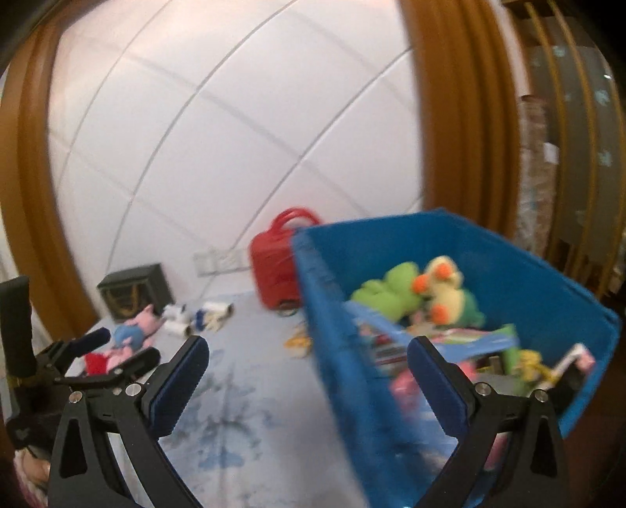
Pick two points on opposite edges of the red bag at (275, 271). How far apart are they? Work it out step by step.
True size: about 30.4 cm
Edges: (267, 306), (292, 208)
Apparent size = sqrt((292 - 267)^2 + (306 - 208)^2) = 101 px
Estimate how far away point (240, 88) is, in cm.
56.3
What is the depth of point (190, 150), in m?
0.623
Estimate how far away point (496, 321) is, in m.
0.386
